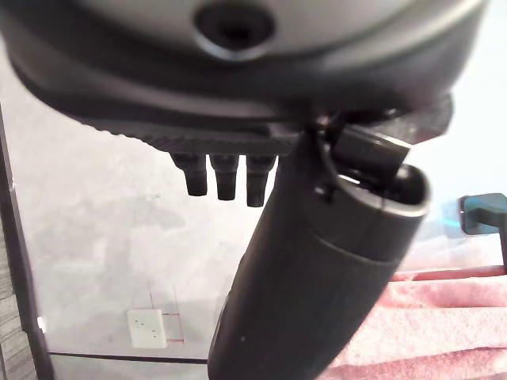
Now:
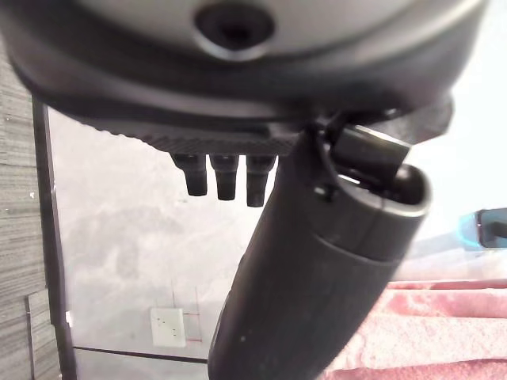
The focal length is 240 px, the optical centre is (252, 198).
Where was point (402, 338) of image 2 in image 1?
[387, 332]
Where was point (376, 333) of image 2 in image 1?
[364, 328]
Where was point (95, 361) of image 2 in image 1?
[72, 366]
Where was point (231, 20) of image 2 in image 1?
on the gripper
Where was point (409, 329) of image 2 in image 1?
[396, 324]
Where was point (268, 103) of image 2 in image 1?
on the gripper
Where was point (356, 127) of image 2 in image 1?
on the gripper
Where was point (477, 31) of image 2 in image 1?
on the gripper
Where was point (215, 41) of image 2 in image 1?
on the gripper
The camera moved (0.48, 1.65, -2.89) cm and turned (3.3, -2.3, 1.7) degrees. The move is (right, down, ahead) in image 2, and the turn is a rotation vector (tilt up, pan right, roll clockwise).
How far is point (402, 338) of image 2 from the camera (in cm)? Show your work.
In image 1: (387, 332)
Lens distortion: small
Without the rotation = (387, 332) rotated by (-3.3, 2.3, -1.7) degrees = (409, 350)
Parallax in y = 350 - 338 = 12 px
Pixels from centre = 350 - 198 = 152 px
Depth = (focal length · move down - pixels from centre · move ahead) / parallax = (240 · 1.65 - 152 · (-2.89)) / 12 = (396 - (-439.28)) / 12 = 835.28 / 12 = 69.6 cm
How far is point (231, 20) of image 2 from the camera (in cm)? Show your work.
In image 1: it moves with the camera, so can't triangulate
Estimated depth ≈ 4.0 cm
